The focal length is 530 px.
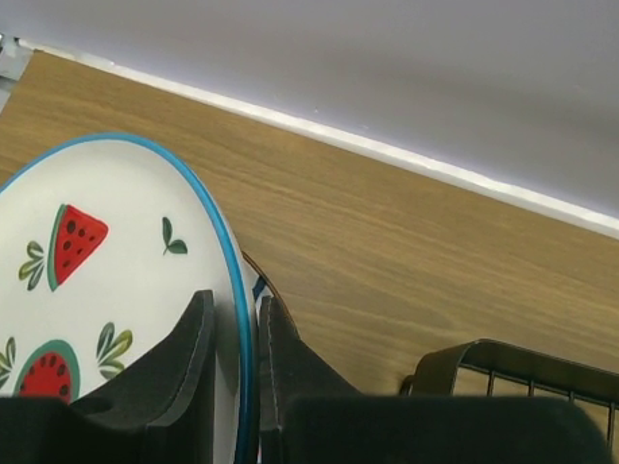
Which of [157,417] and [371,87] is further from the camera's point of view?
[371,87]

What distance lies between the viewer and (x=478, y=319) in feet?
0.863

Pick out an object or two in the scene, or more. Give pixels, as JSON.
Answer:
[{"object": "red-fruit plate", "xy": [60, 289]}]

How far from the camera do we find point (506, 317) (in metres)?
0.264

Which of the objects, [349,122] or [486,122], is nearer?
[486,122]

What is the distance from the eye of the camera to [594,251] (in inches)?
10.94

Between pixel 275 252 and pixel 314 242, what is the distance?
21mm

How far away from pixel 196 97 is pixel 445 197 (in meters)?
0.146

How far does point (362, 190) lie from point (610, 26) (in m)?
0.129

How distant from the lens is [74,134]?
27.7 cm

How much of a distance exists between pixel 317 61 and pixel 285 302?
0.115m

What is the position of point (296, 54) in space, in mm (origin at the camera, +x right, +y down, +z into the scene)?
(-7, -82, 245)

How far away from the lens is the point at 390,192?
0.280 metres

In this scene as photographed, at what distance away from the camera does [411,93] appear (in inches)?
9.74

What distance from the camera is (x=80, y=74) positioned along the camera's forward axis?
288mm

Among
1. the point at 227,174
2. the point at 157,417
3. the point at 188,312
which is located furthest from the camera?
the point at 227,174

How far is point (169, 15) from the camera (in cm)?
24.4

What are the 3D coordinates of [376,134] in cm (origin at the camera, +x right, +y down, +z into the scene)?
(3.5, -5.2, 28.6)
